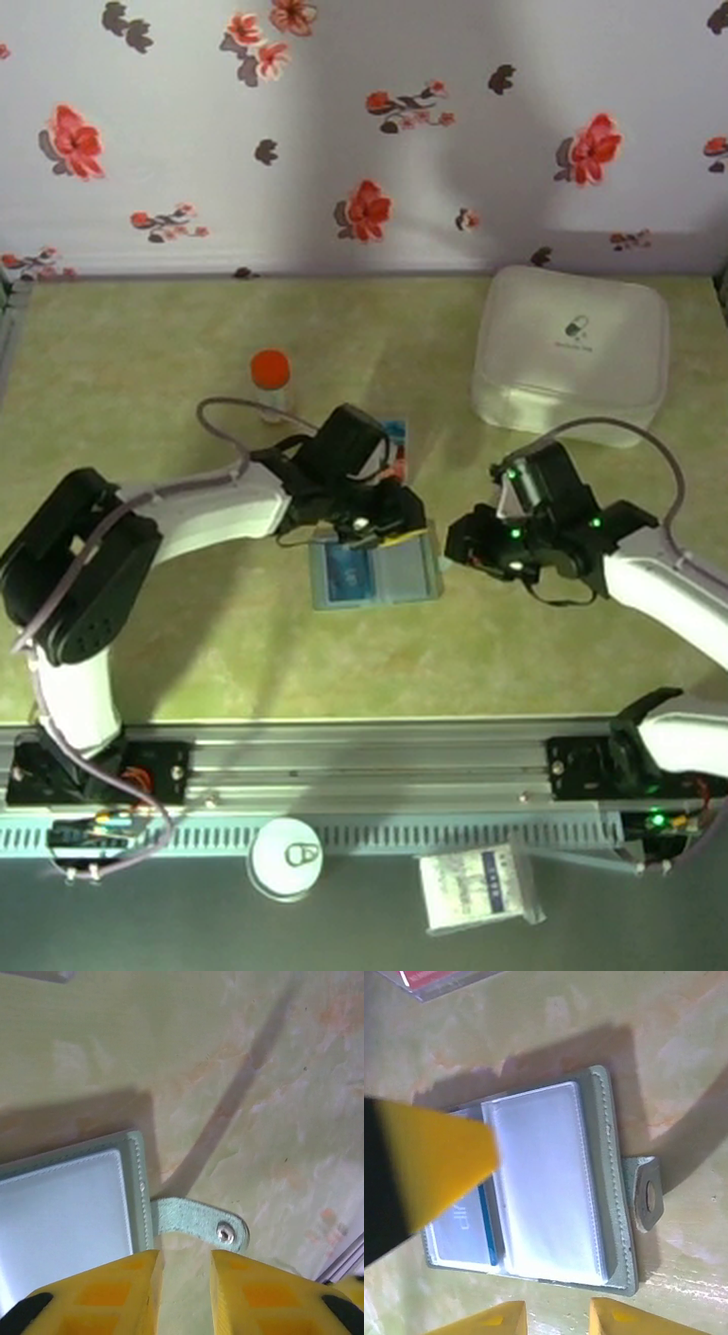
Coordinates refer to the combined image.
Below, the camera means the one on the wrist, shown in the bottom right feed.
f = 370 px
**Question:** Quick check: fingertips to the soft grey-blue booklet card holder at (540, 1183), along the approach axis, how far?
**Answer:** 95 millimetres

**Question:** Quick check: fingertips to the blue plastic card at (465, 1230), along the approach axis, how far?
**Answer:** 119 millimetres

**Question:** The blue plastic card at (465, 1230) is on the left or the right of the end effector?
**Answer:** left

